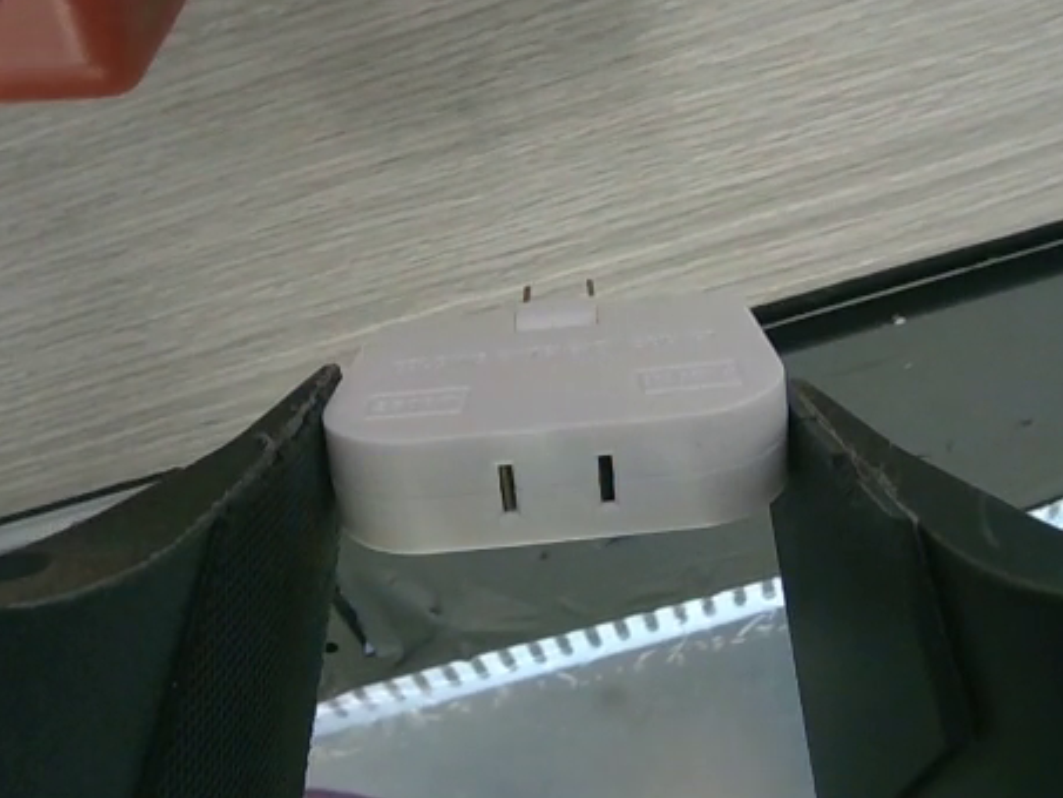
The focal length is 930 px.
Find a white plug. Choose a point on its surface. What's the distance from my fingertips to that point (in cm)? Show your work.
Where the fingertips would meet: at (570, 385), depth ≈ 14.9 cm
White plug: at (538, 421), depth ≈ 11.6 cm
Ahead = object depth - fingertip depth = 11.6 - 14.9 = -3.3 cm
Right of the fingertips ≈ -0.3 cm
Down from the fingertips ≈ 0.1 cm
Straight-line distance = √(ahead² + right² + down²) = √((-3.3)² + (-0.3)² + 0.1²) = 3.3 cm
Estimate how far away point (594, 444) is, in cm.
11.6
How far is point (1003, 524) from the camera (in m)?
0.084
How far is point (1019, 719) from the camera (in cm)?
6.4
